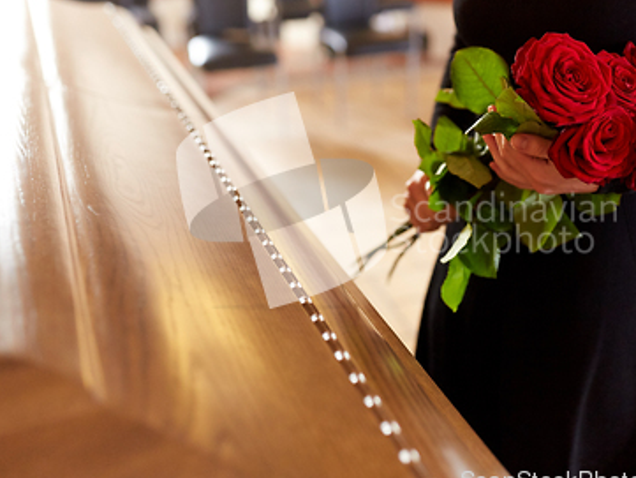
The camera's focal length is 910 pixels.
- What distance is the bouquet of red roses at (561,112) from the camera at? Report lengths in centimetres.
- 93.9cm.
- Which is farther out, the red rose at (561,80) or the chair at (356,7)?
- The chair.
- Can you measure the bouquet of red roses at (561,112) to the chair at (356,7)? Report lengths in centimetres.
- 312.9cm.
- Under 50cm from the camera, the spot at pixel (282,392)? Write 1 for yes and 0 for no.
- 0
